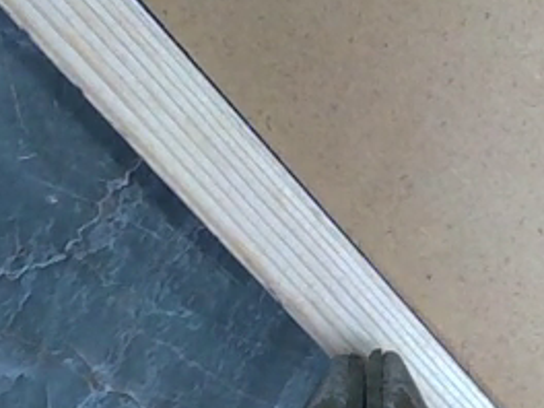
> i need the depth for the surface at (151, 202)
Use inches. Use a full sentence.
The z-distance from the camera to the surface at (151, 202) is 6.3 inches.
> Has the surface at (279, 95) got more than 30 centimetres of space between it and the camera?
No
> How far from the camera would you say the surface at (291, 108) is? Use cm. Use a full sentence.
The depth of the surface at (291, 108) is 14.9 centimetres.
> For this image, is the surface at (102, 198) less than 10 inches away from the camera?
Yes
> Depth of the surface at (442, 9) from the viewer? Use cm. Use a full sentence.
The surface at (442, 9) lies at roughly 14.8 centimetres from the camera.
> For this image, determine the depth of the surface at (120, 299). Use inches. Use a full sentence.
Looking through the camera, the surface at (120, 299) is about 6.5 inches away.
